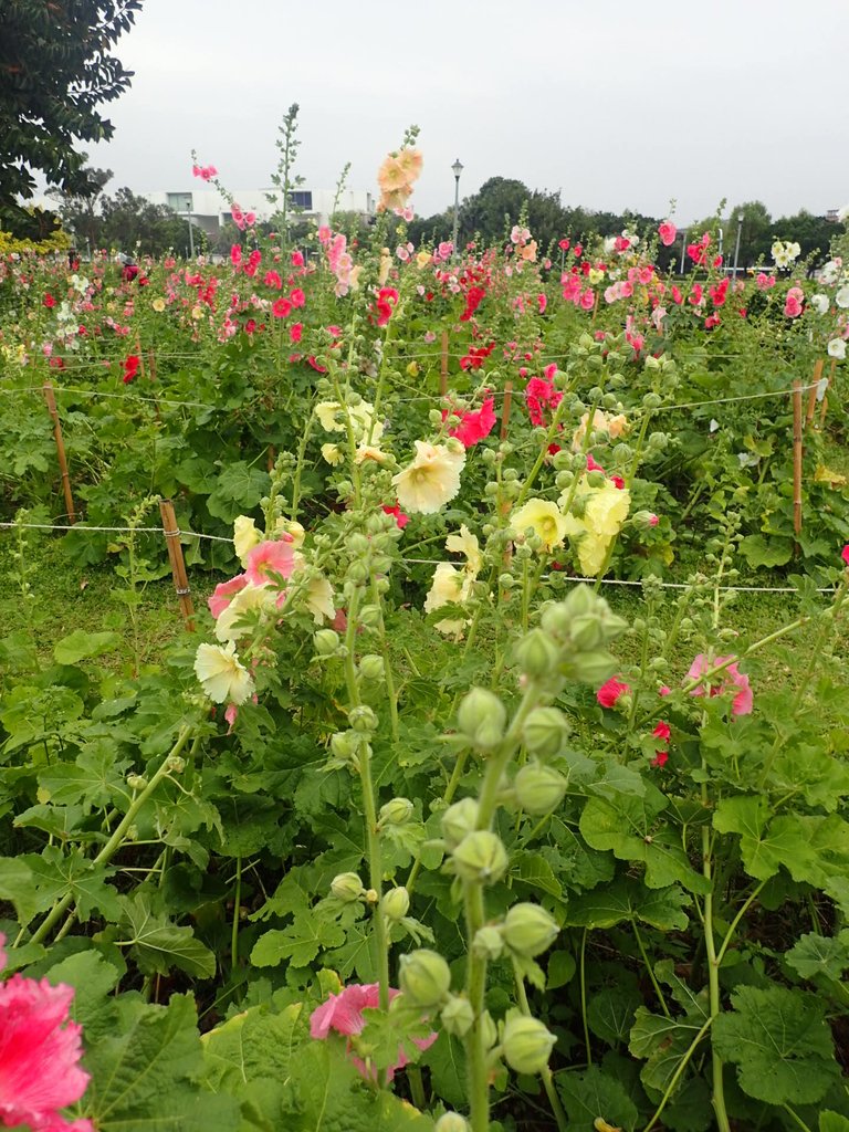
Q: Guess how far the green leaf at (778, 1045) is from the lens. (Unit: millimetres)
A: I'd estimate 1119 millimetres.
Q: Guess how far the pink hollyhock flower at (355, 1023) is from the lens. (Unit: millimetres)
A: I'd estimate 991 millimetres.
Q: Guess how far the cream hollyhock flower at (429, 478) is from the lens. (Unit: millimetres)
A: I'd estimate 1311 millimetres.
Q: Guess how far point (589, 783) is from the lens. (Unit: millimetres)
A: I'd estimate 1195 millimetres.
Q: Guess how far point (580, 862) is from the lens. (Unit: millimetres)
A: I'd estimate 1193 millimetres.
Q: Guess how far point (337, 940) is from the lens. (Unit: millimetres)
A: I'd estimate 1138 millimetres.
